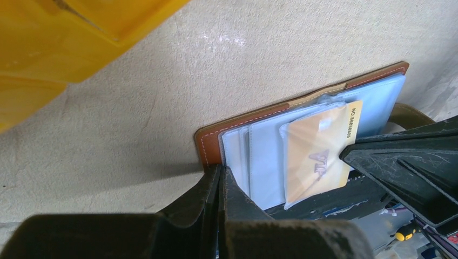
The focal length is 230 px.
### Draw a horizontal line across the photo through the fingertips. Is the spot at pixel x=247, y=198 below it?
yes

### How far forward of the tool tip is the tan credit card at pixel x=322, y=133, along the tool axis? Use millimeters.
22

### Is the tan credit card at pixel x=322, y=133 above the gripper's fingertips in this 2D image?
yes

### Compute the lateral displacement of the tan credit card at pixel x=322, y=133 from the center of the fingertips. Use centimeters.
right by 6.8

